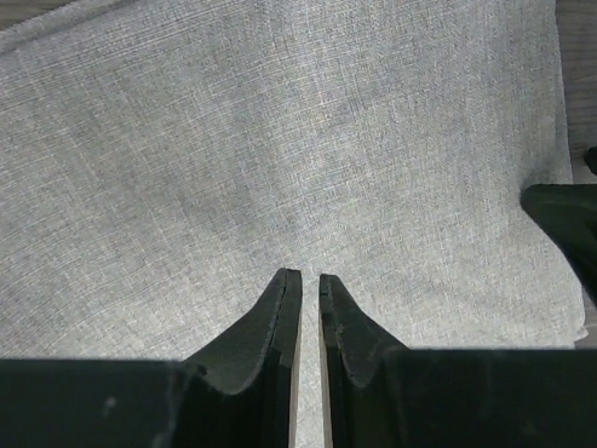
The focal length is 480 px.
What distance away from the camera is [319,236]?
0.194 metres

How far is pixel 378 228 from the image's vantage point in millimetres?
200

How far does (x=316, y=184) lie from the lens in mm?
185

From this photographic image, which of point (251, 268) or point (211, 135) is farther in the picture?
point (251, 268)

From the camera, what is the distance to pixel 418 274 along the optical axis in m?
0.216

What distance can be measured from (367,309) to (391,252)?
0.097ft

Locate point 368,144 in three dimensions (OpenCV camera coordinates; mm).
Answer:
(27, -31, 184)

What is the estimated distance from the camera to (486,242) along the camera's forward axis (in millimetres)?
220

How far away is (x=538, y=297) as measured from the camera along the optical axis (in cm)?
24.6

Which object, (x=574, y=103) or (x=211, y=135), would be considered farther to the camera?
(x=574, y=103)

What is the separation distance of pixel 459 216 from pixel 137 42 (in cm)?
14.6

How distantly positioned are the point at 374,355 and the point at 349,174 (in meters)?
0.116

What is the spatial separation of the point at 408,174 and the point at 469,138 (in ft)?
0.099

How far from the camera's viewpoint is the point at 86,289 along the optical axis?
0.589 feet

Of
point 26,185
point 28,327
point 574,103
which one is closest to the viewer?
point 26,185

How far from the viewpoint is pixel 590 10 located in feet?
0.619

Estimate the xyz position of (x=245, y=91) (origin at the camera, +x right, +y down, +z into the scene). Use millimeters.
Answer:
(-18, -46, 165)

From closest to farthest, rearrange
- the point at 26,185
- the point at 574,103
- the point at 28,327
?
the point at 26,185
the point at 28,327
the point at 574,103

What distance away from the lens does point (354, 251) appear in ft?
0.661

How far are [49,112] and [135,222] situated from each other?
4.6cm

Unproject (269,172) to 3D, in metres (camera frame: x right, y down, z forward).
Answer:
(-0.011, -0.019, 0.178)

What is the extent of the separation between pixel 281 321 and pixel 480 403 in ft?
0.231

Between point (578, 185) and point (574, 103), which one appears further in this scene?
point (574, 103)
